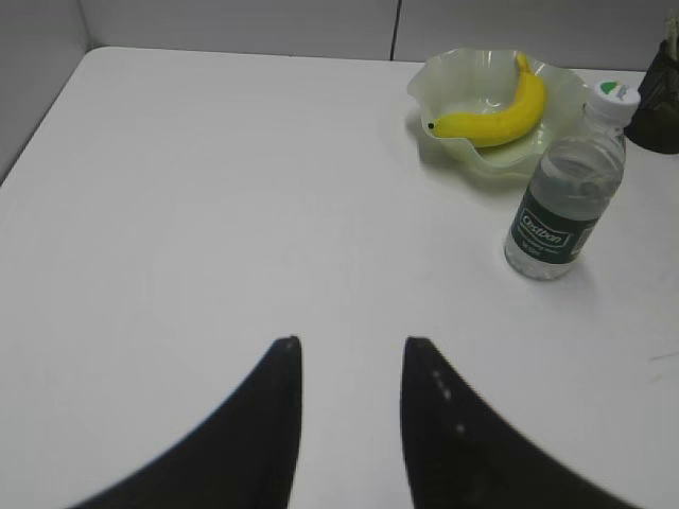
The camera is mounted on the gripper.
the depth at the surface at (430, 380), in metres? Around 0.095 m
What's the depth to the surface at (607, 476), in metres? Around 0.349 m
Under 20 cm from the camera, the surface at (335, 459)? No
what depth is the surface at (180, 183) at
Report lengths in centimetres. Around 51.9 cm
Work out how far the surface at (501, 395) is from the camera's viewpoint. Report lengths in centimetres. Around 38.4 cm
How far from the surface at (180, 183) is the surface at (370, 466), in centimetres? Around 32.2 cm
